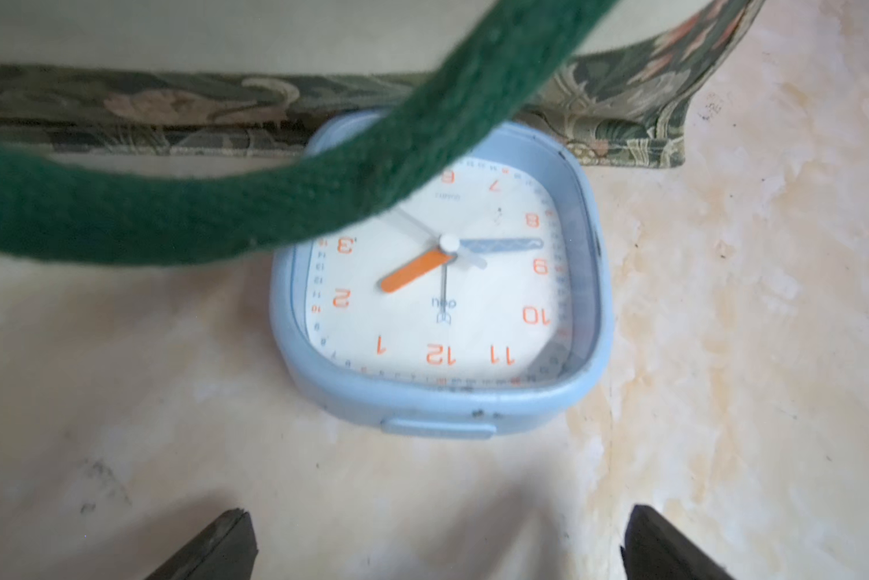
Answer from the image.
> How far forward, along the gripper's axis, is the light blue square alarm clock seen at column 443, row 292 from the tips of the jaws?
Around 38 millimetres
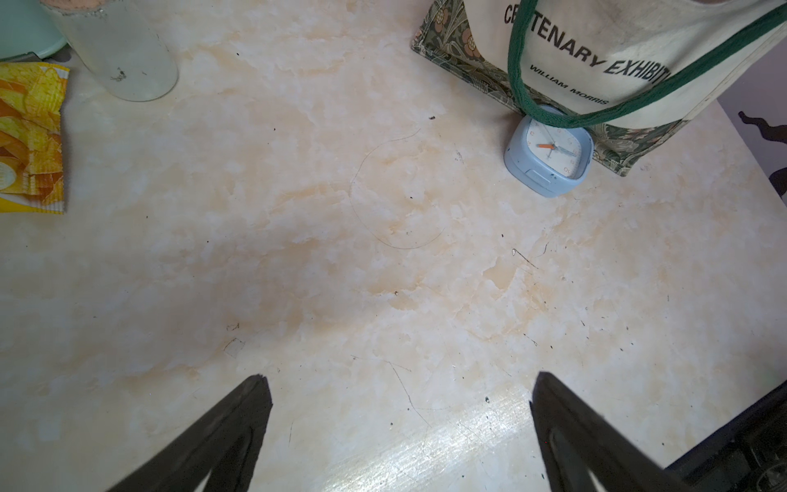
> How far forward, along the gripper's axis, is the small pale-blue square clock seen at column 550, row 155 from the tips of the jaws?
Around 269 millimetres
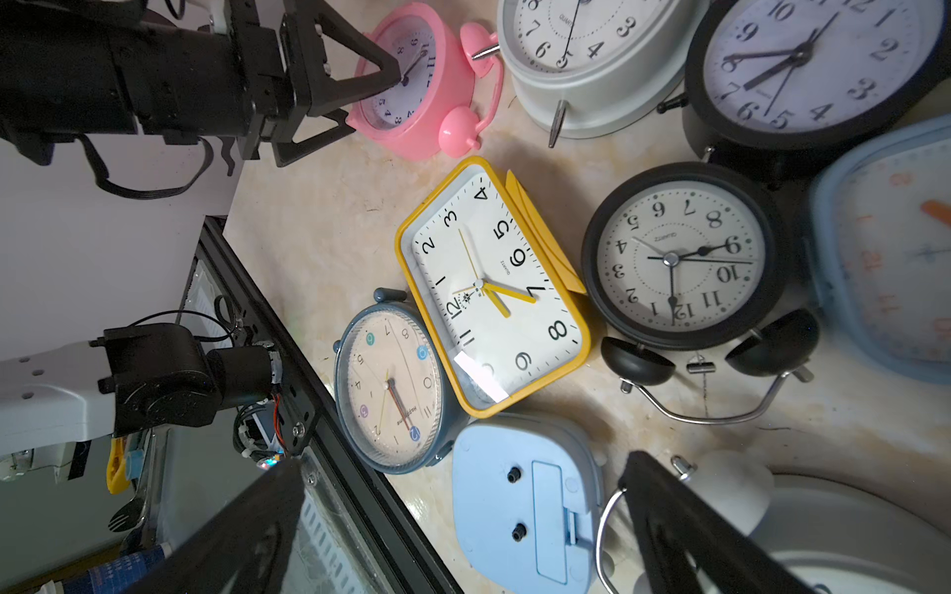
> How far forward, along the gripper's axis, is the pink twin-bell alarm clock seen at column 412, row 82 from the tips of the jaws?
Around 248 millimetres
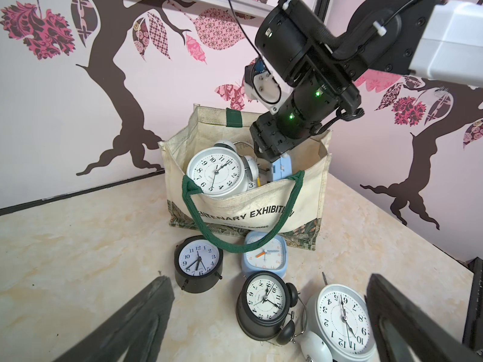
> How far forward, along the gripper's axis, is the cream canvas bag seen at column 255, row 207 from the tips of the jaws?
Around 206 millimetres
